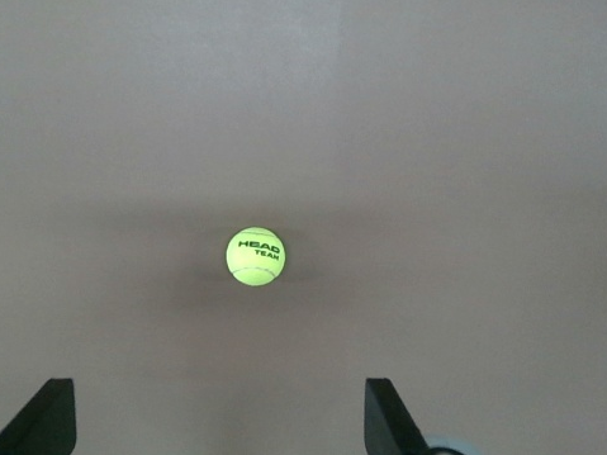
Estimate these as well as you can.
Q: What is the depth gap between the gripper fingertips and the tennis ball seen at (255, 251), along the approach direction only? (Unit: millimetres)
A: 371 mm
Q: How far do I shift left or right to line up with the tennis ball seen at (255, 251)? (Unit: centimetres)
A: right: 1.3 cm
